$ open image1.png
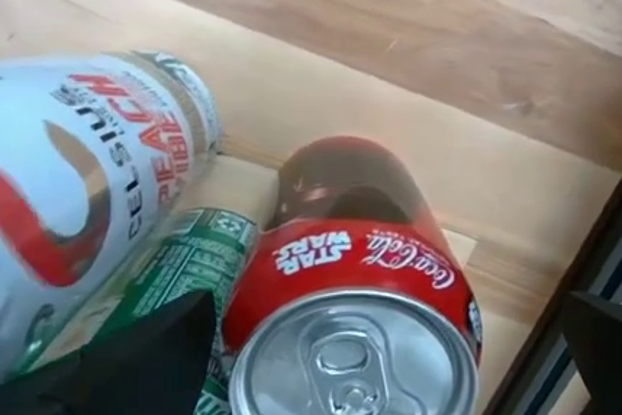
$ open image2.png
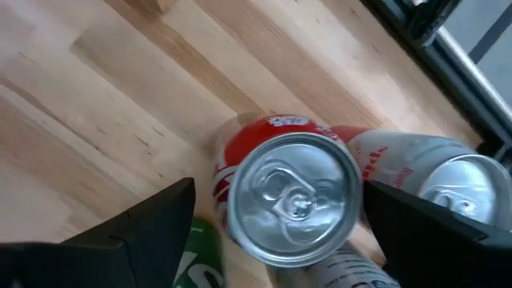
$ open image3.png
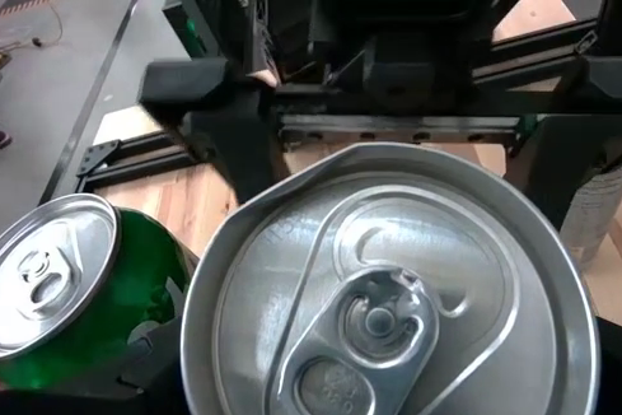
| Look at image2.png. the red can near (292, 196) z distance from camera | 11 centimeters |
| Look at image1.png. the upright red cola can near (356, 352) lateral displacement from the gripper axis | 1 centimeter to the left |
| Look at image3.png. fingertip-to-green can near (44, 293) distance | 9 centimeters |
